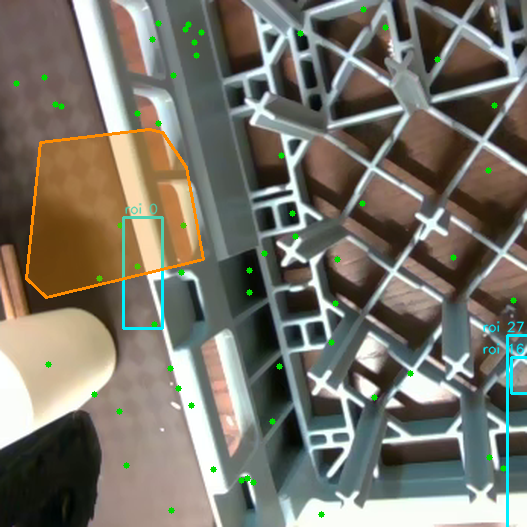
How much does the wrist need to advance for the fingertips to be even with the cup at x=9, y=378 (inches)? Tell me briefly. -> 4.8 inches ahead.
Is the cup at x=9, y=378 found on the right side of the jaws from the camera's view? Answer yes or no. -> no
